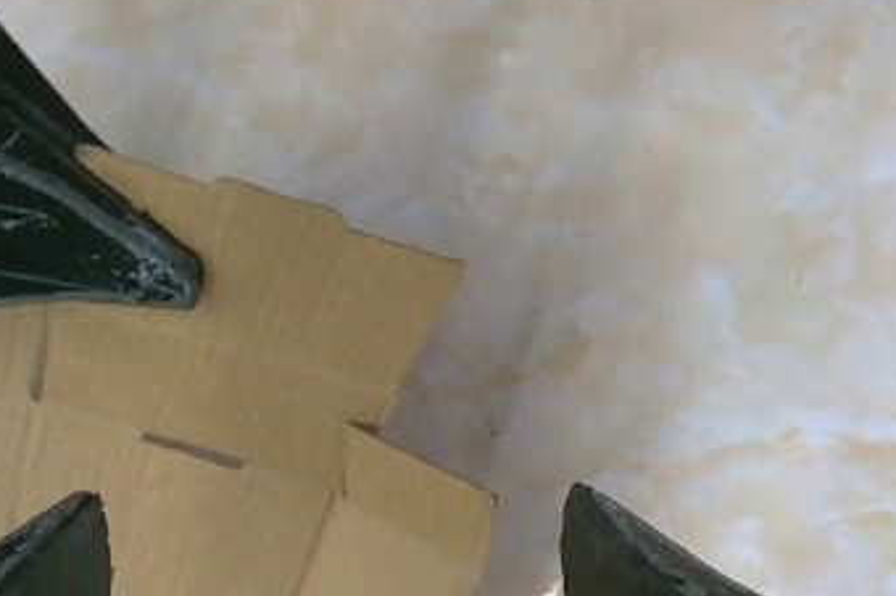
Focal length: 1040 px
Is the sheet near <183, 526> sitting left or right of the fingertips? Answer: left
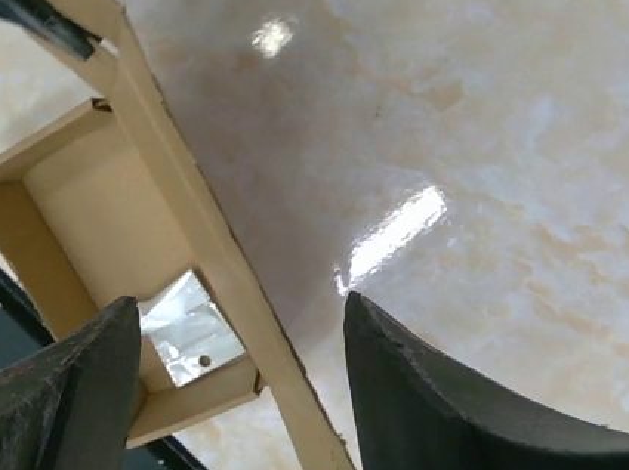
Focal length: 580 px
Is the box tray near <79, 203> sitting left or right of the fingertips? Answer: left
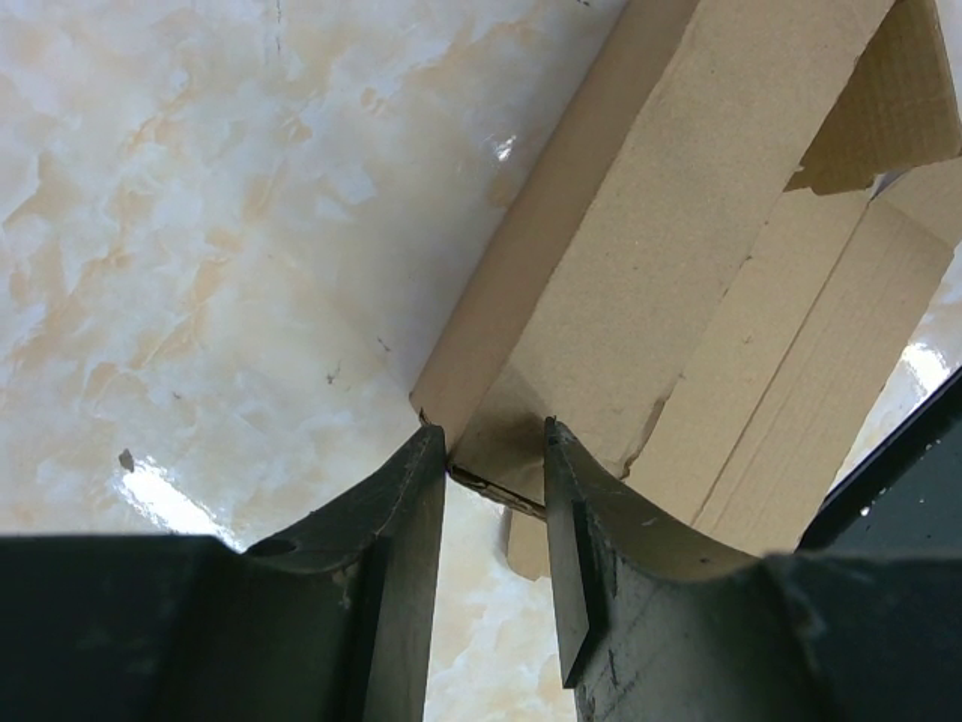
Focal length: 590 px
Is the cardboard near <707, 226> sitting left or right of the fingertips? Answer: right
